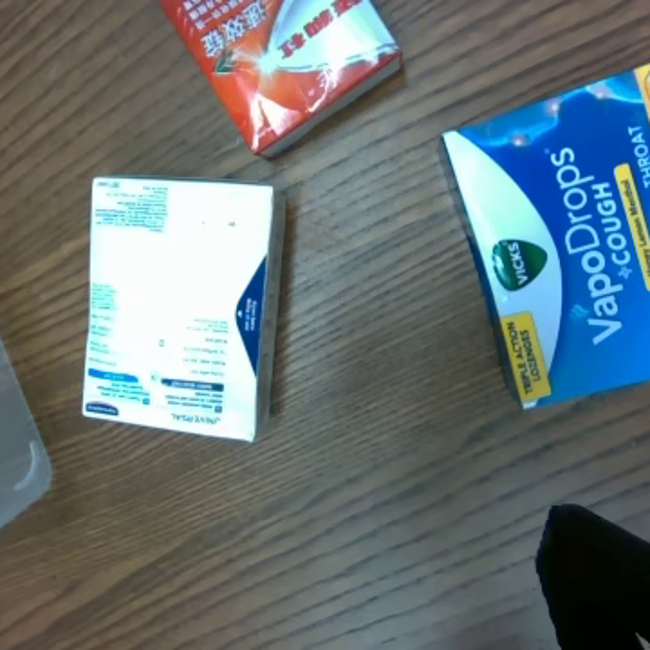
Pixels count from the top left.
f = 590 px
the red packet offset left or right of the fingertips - 1.4 centimetres to the right
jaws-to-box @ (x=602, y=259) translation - 12.8 centimetres to the right, 0.3 centimetres up, 13.5 centimetres forward
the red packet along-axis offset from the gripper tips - 18.4 centimetres
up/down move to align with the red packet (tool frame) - 7.1 centimetres up
